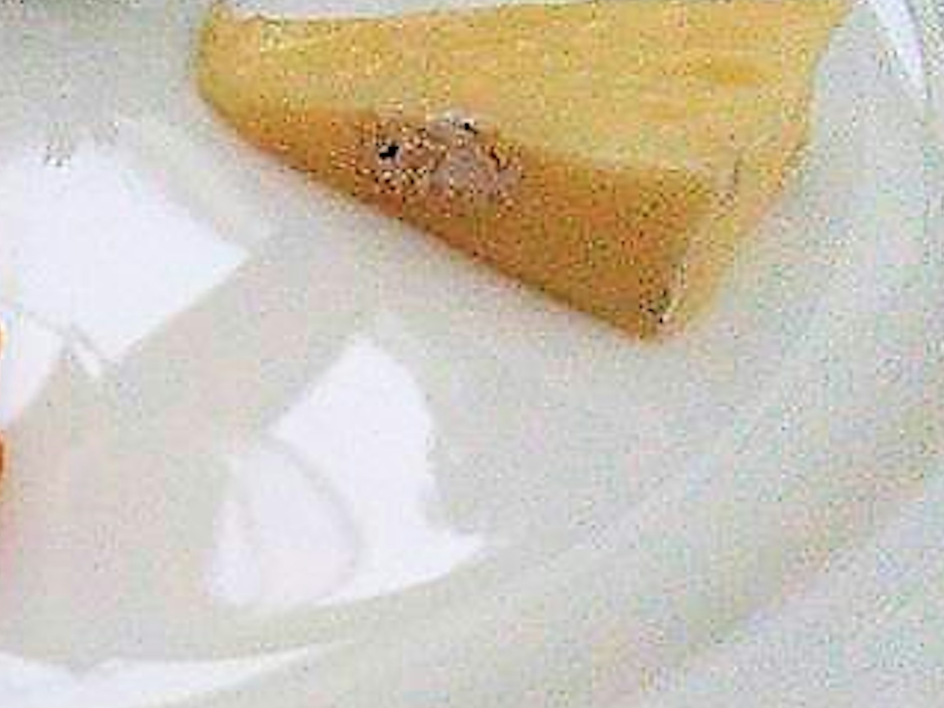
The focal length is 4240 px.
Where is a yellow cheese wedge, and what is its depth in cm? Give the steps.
Pixel: (545, 126)
Edges: (204, 92), (801, 149)
Span in the image = √((801 - 204)² + (149 - 92)²) = 600 px
Real span ≈ 5.4 cm
Distance = focal length · real span / span in the image = 4240 · 5.4 / 600 = 38.2 cm
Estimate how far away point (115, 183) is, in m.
0.391
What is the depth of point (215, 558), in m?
0.366
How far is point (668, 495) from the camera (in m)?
0.368
